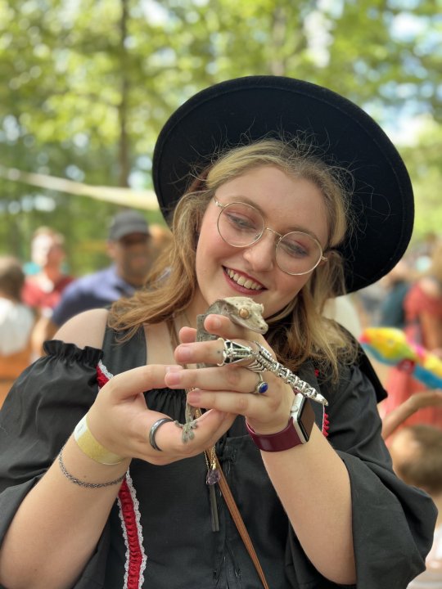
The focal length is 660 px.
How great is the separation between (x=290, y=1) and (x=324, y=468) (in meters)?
9.64

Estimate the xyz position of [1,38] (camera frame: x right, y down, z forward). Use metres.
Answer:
(-3.45, -4.01, 10.39)

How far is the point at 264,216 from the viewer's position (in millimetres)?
1708

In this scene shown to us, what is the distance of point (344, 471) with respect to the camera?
62.2 inches

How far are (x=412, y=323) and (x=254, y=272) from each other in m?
5.24

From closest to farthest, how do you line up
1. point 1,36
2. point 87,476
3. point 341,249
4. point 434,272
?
point 87,476, point 341,249, point 434,272, point 1,36

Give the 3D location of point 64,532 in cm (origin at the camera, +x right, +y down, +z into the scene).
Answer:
(-36, 54, 151)

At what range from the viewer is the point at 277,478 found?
150 cm

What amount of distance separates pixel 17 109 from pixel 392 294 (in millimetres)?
7619

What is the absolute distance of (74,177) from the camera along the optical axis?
2197cm

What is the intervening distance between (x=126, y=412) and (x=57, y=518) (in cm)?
32

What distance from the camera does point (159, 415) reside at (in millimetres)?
1395

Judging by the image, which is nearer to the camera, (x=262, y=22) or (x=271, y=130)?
(x=271, y=130)

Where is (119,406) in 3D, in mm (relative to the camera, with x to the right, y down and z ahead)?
(-214, 236, 1400)

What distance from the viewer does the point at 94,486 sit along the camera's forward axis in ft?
4.83

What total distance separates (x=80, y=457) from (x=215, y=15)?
411 inches

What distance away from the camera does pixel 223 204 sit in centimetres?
179

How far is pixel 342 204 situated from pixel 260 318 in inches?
27.5

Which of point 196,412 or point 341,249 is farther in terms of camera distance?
point 341,249

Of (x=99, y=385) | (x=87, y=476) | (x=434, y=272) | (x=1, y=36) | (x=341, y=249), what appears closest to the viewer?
(x=87, y=476)

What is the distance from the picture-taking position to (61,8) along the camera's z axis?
10.7 m

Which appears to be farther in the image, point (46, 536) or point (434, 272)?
point (434, 272)

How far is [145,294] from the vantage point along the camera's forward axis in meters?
2.06
